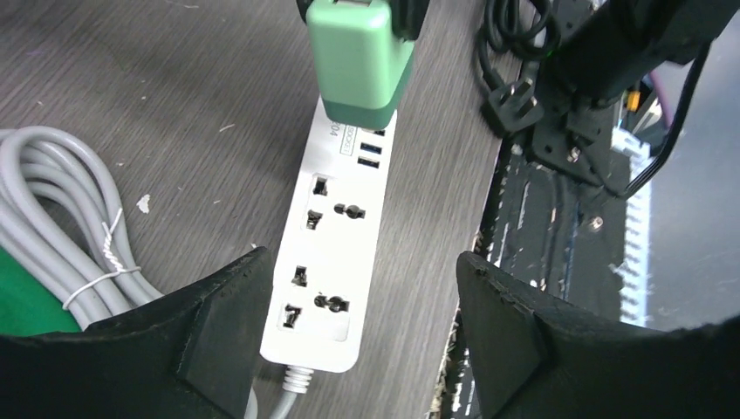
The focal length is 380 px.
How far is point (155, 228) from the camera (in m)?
0.202
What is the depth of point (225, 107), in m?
0.235
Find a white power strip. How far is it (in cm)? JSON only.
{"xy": [311, 336], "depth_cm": 17.7}
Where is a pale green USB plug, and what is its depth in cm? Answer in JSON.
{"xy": [360, 54], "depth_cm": 11.6}
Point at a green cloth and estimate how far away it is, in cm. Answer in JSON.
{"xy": [31, 313], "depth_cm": 15.7}
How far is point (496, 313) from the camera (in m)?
0.101
